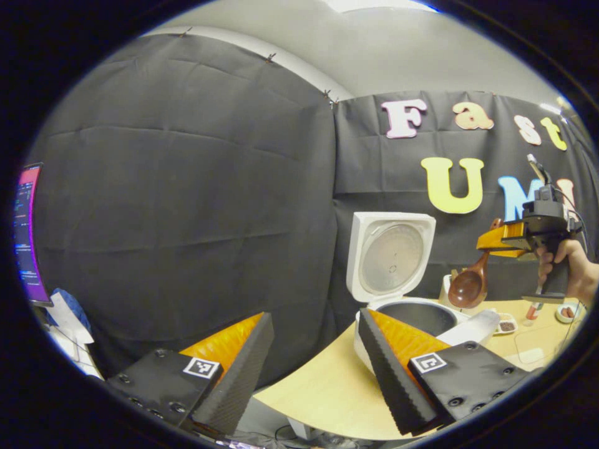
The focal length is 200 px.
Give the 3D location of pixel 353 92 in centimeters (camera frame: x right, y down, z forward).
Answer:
(86.7, -252.2, 256.1)

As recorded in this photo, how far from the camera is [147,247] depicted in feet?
1.489

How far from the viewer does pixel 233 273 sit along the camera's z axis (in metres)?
0.699

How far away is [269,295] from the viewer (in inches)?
32.85

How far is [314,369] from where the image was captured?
0.378m

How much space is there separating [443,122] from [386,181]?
22.70 inches

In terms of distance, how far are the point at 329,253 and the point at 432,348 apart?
42.57 inches

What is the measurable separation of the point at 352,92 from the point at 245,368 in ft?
12.179

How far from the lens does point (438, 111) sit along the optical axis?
0.791 m

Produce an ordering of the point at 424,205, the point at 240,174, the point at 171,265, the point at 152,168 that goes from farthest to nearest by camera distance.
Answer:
the point at 424,205
the point at 240,174
the point at 171,265
the point at 152,168

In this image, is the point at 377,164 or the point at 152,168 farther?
the point at 377,164

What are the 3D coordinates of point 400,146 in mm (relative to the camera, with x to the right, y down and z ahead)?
(574, -517, 962)

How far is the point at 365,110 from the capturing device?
1.112 m

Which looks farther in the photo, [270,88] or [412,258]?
[270,88]

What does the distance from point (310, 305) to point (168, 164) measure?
1.004 meters

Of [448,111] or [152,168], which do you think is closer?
[152,168]

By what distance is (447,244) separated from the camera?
2.581ft

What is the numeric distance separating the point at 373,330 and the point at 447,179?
102.3cm

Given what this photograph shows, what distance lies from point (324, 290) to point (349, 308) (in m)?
0.221

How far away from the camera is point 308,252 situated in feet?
3.346

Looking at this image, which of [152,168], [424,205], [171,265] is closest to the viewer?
[152,168]

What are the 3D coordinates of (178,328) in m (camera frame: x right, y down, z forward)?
(-0.422, 0.401, 0.505)

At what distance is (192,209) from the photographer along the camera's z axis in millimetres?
569
